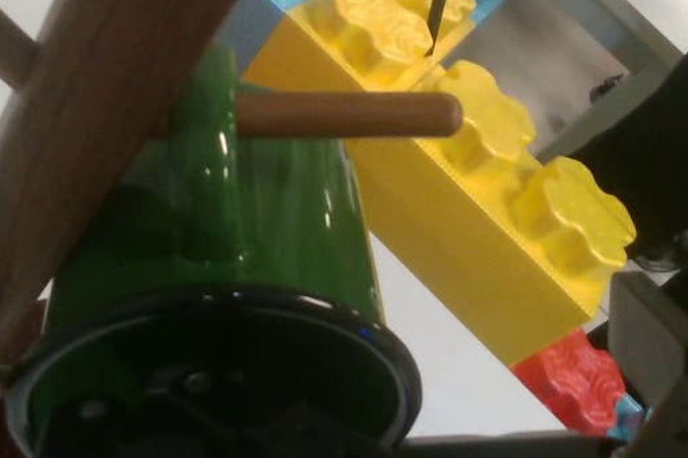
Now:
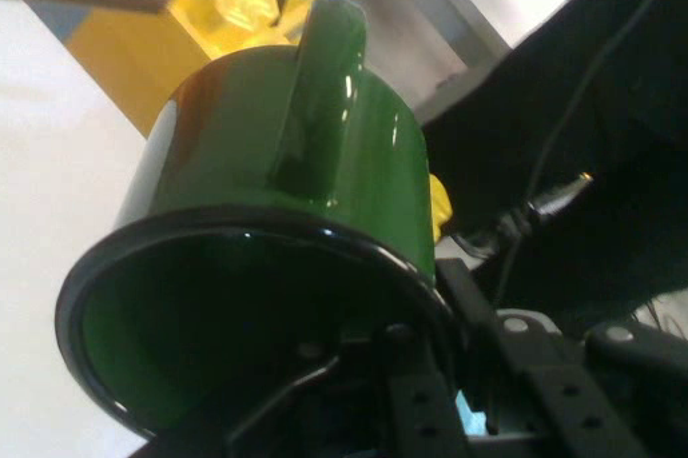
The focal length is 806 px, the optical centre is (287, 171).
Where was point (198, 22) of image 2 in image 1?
[355, 61]
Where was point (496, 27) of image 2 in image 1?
[661, 30]
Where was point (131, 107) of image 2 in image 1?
hidden
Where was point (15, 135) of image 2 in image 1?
hidden
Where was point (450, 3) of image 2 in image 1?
[607, 8]
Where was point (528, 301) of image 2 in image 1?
out of view
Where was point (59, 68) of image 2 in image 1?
hidden
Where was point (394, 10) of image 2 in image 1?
[534, 15]
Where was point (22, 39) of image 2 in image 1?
hidden
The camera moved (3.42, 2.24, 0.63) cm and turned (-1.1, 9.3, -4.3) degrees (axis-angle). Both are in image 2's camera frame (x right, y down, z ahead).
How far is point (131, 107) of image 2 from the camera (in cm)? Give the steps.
In image 1: hidden, so can't triangulate
Depth by eye ≈ 86.2 cm
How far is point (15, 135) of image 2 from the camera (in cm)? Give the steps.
In image 1: hidden, so can't triangulate
Depth by eye ≈ 49.5 cm
